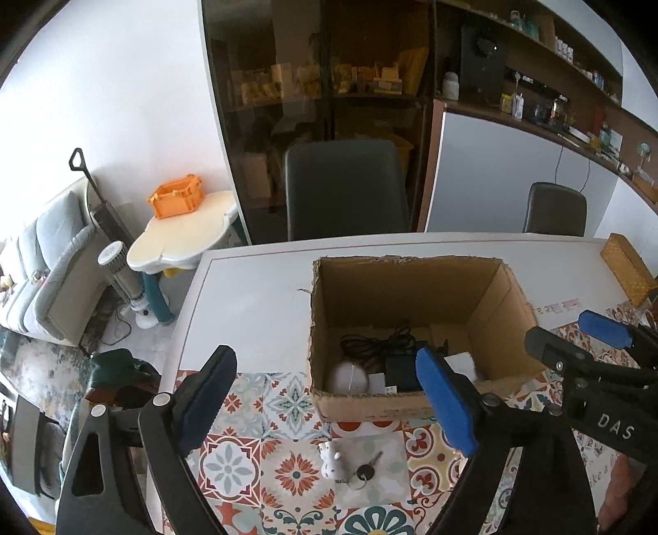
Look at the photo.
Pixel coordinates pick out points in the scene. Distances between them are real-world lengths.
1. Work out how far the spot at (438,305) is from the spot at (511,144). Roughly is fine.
94 cm
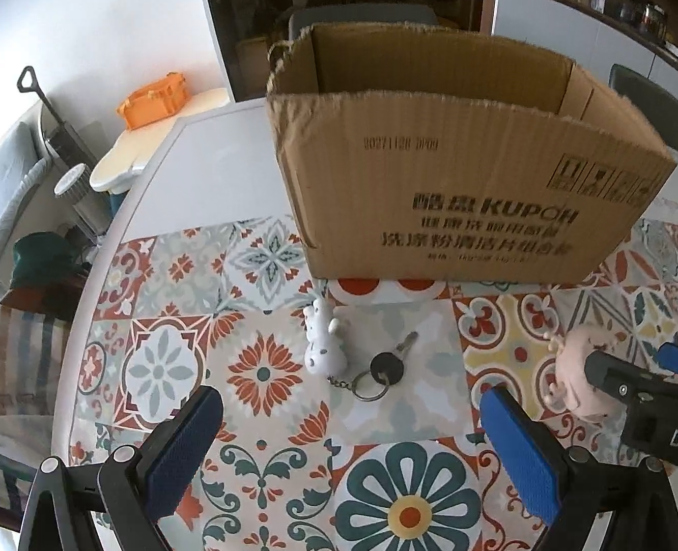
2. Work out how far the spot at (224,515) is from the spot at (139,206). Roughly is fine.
35 cm
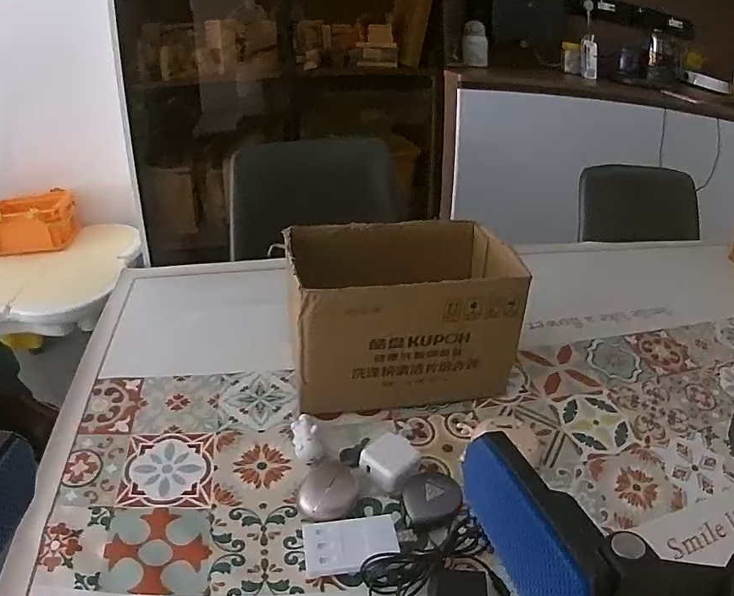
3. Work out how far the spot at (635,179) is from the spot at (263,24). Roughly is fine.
96 cm
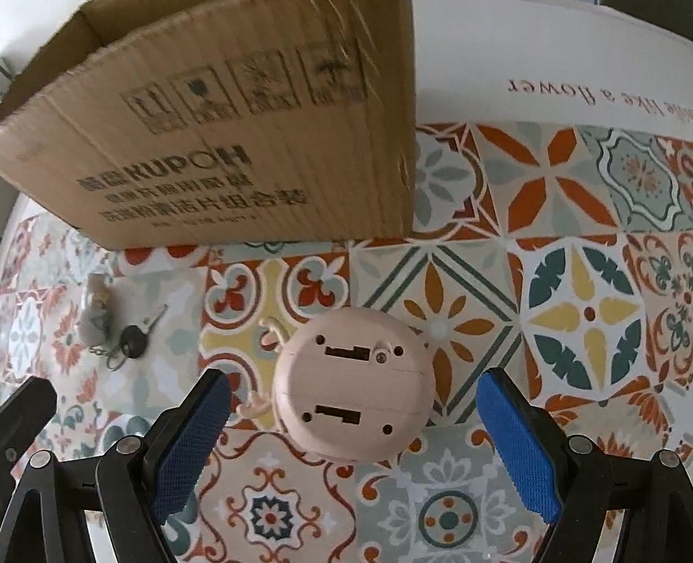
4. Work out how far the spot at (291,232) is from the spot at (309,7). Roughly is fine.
14 cm
